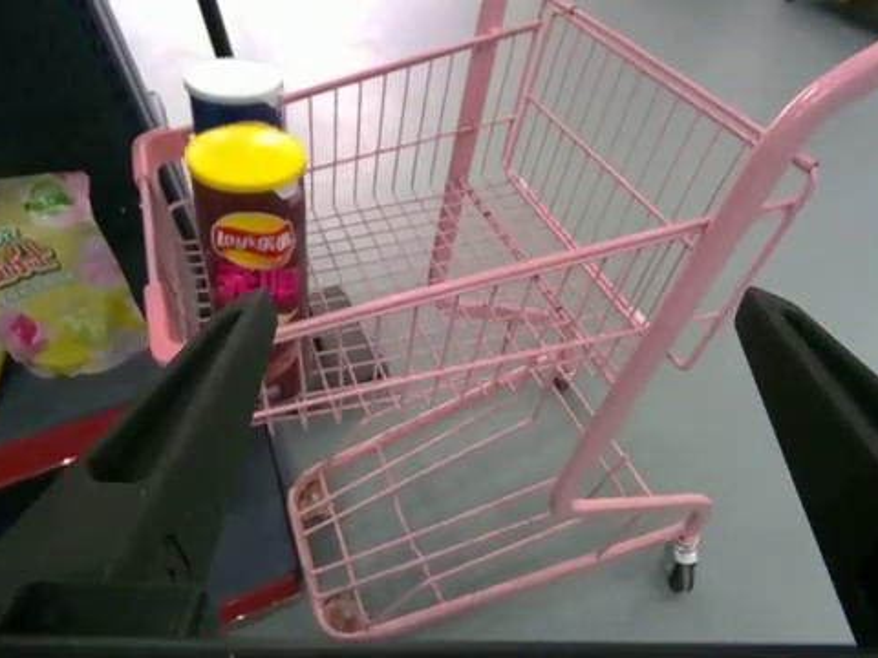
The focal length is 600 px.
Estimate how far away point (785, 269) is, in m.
1.459
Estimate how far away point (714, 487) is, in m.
1.097
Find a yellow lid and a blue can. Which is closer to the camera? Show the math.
Yellow lid: pixel (246, 156), depth ≈ 35.1 cm
Blue can: pixel (233, 84), depth ≈ 43.3 cm
Depths: 35.1 < 43.3
Answer: yellow lid
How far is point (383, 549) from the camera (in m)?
0.941
